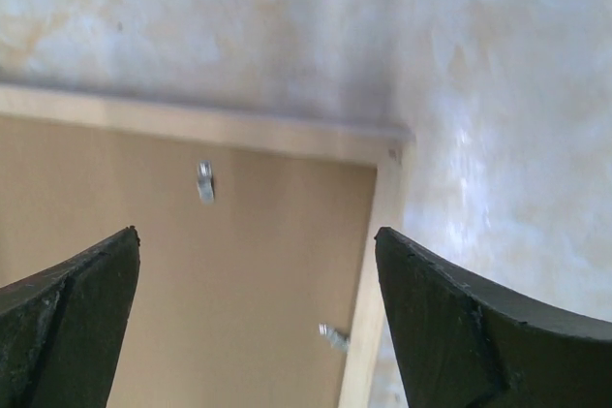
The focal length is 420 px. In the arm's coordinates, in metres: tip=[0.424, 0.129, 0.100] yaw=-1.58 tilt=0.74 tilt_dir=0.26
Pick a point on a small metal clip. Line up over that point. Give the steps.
Small metal clip: pixel (203, 170)
Spot straight below the gripper: (294, 192)
Offset right in the picture ≈ -0.051 m
Offset up in the picture ≈ 0.011 m
Picture right, in the arm's axes = (cos(yaw), sin(yaw)) = (cos(-1.58), sin(-1.58)) = (-0.009, -1.000)
Picture up, in the arm's axes = (-sin(yaw), cos(yaw)) = (1.000, -0.009)
Move = offset right × picture right + offset up × picture up = -0.051 × (-0.009, -1.000) + 0.011 × (1.000, -0.009) = (0.011, 0.051) m
New position = tip + move = (0.424, 0.129) + (0.011, 0.051) = (0.435, 0.180) m
Distance to move = √(0.011² + 0.051²) = 0.052 m
Lined up to begin with (within 0.02 m)? 0.052 ≥ 0.02, so no
